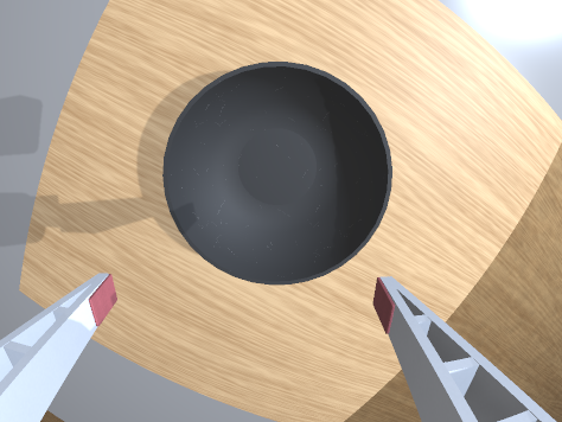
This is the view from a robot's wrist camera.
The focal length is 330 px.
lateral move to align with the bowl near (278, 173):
Right: 15mm
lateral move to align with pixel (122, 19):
Left: 106mm
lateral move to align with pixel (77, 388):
Left: 239mm
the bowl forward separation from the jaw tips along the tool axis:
147mm
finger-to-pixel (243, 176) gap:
148mm
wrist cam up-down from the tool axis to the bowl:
Up: 8mm
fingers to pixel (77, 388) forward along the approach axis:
156mm
